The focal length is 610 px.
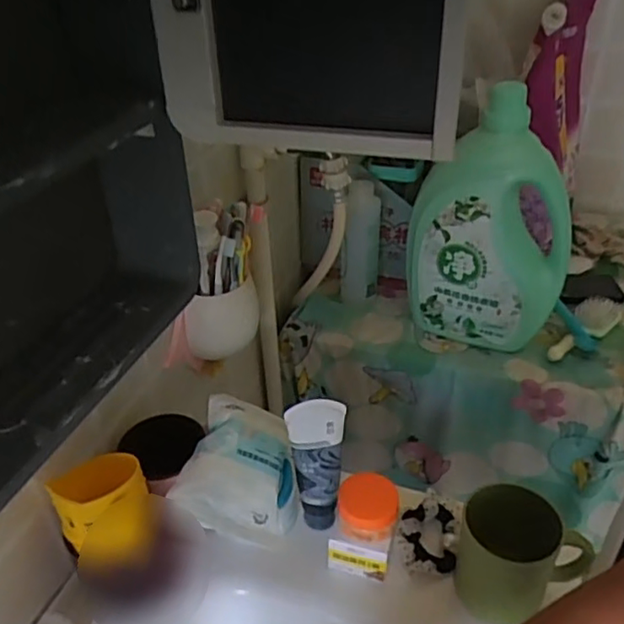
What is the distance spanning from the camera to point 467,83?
2.862ft

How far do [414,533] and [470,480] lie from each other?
387mm

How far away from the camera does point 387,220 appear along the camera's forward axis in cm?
100.7

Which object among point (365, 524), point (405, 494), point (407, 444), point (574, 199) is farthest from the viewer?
point (574, 199)

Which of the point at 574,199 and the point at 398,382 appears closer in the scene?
the point at 398,382

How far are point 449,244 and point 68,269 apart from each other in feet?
1.718

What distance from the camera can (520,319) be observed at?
878 mm

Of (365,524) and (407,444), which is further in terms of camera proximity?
(407,444)

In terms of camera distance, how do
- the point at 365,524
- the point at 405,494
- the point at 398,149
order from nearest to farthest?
the point at 398,149
the point at 365,524
the point at 405,494

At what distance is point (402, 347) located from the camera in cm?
92.5

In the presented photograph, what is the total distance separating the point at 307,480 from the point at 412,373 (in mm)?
355

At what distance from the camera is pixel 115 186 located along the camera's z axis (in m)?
0.538

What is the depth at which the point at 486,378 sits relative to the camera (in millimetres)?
877

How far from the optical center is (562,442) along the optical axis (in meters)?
0.895

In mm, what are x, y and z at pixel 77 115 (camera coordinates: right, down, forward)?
(-194, -162, 506)

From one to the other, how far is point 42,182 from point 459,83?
1.949ft

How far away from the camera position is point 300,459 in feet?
1.970

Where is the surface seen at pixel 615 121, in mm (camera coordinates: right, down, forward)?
(597, -375, 1204)

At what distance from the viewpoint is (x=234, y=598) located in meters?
0.610

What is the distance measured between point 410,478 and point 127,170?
0.737 m

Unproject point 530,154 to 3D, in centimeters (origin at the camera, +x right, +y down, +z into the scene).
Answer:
(28.5, -20.5, 79.5)

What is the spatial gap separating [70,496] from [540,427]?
66.0cm
